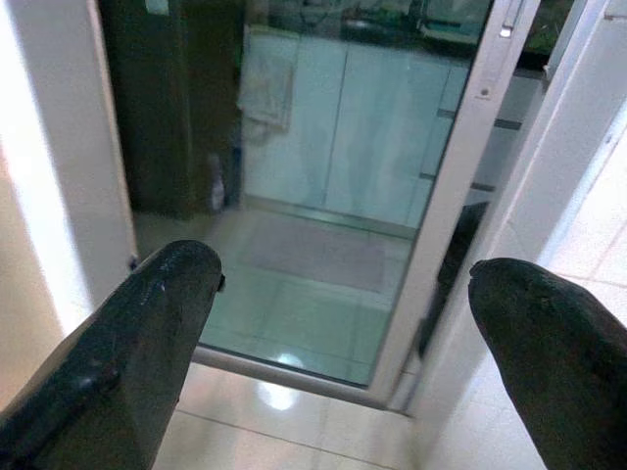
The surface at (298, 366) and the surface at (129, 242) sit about forty-eight centimetres from each other.
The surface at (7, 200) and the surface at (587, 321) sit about seventy-three centimetres from each other.
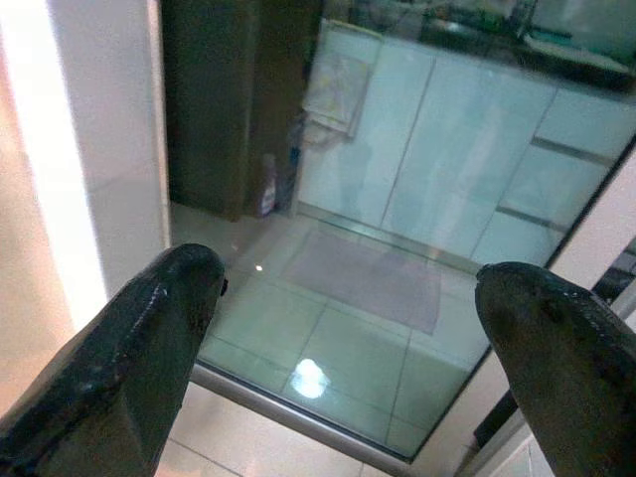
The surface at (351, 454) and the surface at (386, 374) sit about twenty-one centimetres from each other.
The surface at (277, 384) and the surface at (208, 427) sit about seventeen centimetres from each other.
